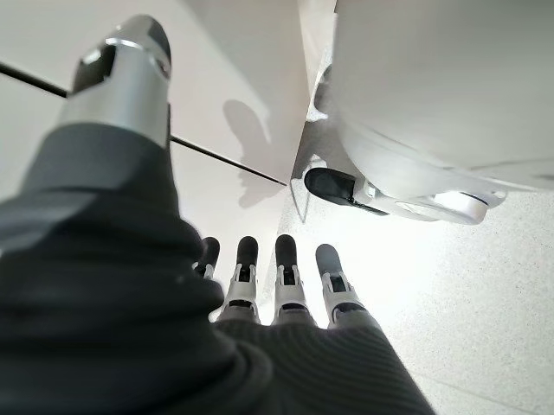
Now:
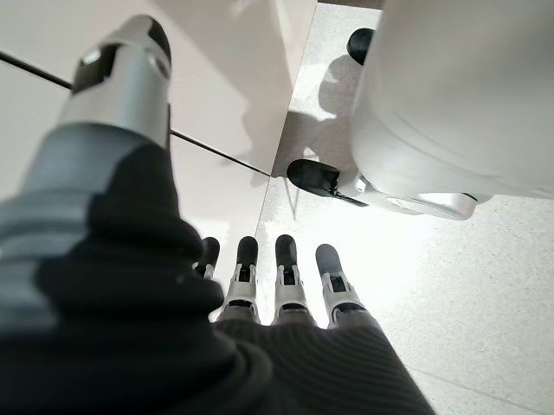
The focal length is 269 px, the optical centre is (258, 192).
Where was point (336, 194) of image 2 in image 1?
[355, 202]
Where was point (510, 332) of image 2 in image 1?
[537, 343]
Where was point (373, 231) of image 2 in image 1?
[393, 239]
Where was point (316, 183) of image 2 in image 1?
[334, 192]
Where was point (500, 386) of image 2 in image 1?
[528, 399]
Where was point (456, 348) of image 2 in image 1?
[482, 360]
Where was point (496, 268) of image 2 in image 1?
[522, 277]
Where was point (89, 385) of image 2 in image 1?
on the gripper
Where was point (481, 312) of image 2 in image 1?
[508, 323]
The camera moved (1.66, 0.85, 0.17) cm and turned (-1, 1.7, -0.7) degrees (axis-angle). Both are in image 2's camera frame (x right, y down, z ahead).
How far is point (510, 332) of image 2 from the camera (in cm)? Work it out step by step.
Same point in image 1: (537, 343)
Lens distortion: too large to triangulate
Estimated depth ≈ 49.2 cm
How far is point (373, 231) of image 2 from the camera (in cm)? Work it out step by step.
Same point in image 1: (393, 239)
Lens distortion: small
With the camera's turn undone = (393, 239) rotated by (1, -1.7, 0.7) degrees = (382, 235)
Disparity in x = 382 - 373 = 9 px, too small to triangulate
Estimated depth ≈ 53.2 cm
